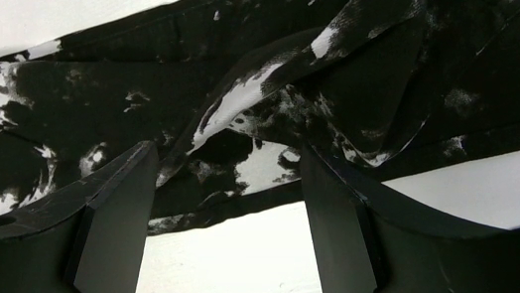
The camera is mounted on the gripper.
Query: Please report the left/right offset of the trousers located at (112, 58) from the gripper. (in mm) Return JSON. Count right as positive.
Result: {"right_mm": -89}
Query: Along the gripper's pointing direction, how far is the fingertip plane from the trousers located at (112, 58) (mm)? Return JSON.
Result: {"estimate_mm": 137}
